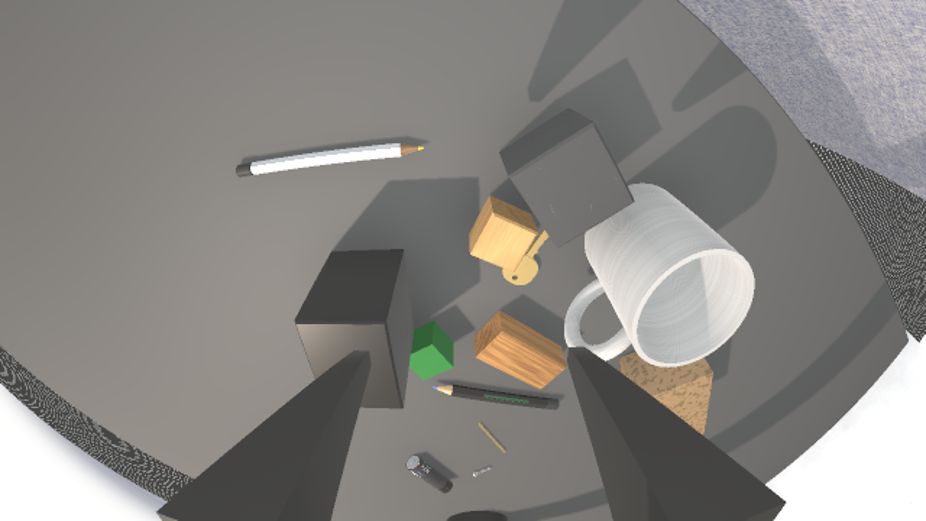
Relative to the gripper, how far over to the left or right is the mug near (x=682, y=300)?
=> 14.0 cm right
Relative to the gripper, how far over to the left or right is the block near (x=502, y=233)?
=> 2.0 cm right
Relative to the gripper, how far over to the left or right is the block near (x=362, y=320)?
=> 5.3 cm left
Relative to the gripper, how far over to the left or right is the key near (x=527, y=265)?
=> 4.0 cm right
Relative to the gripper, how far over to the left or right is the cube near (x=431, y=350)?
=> 2.4 cm left
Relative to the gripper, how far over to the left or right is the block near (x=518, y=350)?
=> 3.6 cm right
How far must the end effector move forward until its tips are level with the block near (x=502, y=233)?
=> approximately 8.7 cm
